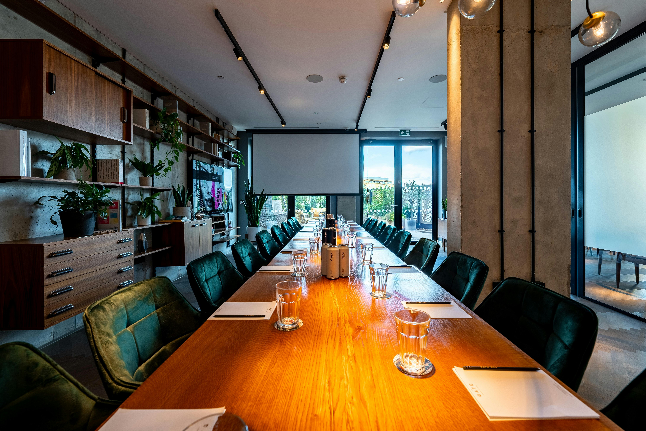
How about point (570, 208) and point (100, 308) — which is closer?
point (100, 308)

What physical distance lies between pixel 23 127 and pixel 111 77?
0.88 meters

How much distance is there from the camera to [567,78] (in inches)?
103

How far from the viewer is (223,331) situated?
96 centimetres

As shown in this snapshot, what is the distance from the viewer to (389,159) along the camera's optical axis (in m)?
8.03

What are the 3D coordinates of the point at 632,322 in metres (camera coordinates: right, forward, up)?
(3.08, 2.77, -1.06)

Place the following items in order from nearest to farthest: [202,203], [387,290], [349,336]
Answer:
[349,336] < [387,290] < [202,203]

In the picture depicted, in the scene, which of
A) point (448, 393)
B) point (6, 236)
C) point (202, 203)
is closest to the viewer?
point (448, 393)

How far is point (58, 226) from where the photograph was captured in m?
2.73

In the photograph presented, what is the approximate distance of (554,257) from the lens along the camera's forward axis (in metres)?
2.66

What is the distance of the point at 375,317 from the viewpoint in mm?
1079

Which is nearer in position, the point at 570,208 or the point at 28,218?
the point at 28,218

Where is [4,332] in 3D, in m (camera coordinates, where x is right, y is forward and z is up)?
(-2.54, 2.23, -0.93)

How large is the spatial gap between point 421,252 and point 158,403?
232 cm

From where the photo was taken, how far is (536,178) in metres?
2.65

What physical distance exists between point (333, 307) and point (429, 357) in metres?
0.46

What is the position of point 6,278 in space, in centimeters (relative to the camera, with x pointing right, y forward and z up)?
(-230, 203, -46)

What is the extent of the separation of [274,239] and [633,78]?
14.6ft

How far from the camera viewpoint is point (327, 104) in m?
5.46

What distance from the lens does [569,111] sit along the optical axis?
2625 mm

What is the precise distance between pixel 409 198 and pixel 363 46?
5.23 meters

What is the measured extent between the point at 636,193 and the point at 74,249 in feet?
17.9
